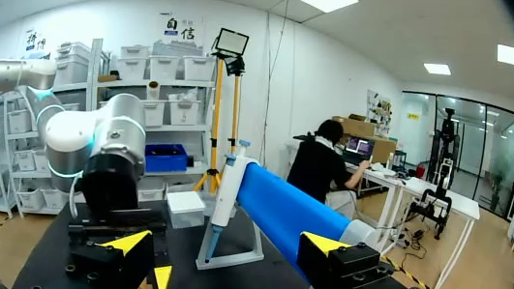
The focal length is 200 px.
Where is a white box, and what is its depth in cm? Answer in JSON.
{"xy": [186, 207], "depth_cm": 58.9}
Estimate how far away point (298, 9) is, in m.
2.06
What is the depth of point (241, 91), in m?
2.46
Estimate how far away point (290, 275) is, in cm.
39.9
